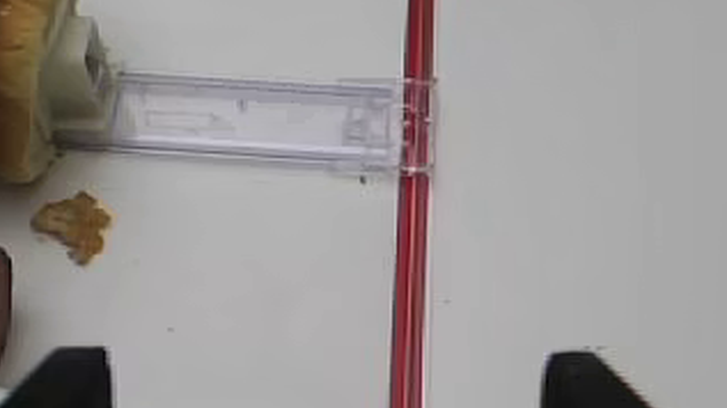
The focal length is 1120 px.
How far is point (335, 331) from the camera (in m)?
0.356
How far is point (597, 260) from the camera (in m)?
0.370
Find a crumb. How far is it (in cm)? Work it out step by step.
Position in the image: (76, 221)
Edges: (51, 204), (104, 245)
Span in the image = √((104 - 51)² + (245 - 204)²) = 67 px
Physical span ≈ 2.4 cm
Depth = focal length × physical span / span in the image = 1120 × 2.4 / 67 = 40.1 cm
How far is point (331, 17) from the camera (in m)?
0.428
